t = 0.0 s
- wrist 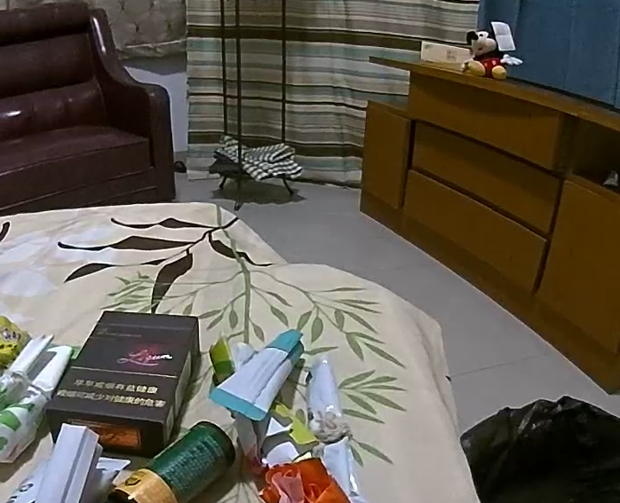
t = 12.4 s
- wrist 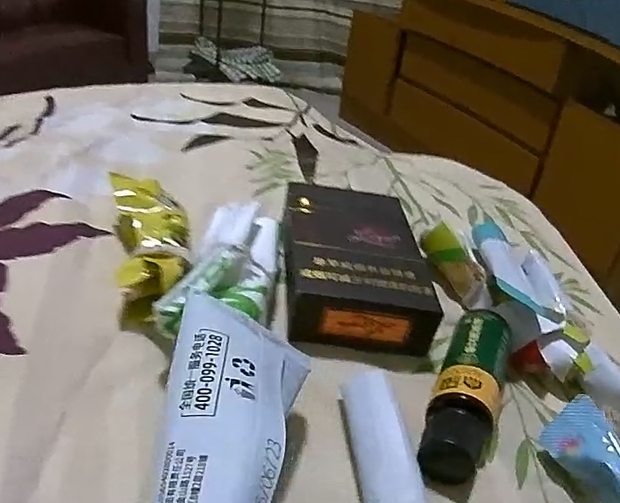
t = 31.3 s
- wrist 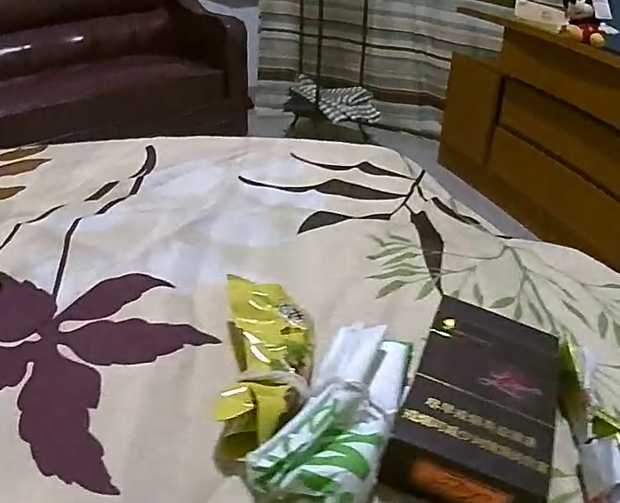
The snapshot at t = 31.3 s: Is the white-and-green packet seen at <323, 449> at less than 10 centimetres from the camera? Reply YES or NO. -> NO
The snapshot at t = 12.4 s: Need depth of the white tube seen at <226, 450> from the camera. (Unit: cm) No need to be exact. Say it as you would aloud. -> ten centimetres
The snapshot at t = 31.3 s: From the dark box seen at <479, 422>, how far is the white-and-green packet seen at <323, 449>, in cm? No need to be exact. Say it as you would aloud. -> five centimetres
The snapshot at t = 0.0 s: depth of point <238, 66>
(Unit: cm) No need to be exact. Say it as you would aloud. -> two hundred thirty-six centimetres
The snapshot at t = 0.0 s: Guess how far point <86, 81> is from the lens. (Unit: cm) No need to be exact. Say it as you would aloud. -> two hundred thirty-eight centimetres
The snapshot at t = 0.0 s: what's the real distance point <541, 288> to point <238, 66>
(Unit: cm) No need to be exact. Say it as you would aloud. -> one hundred fifty-eight centimetres
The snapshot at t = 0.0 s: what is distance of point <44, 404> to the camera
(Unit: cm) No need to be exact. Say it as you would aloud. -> twenty-two centimetres
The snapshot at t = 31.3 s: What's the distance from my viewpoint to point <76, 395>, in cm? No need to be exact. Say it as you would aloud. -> eighteen centimetres
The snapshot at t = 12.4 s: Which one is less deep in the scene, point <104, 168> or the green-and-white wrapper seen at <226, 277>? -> the green-and-white wrapper seen at <226, 277>
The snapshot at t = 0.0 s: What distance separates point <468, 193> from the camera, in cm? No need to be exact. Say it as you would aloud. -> one hundred seventy-five centimetres
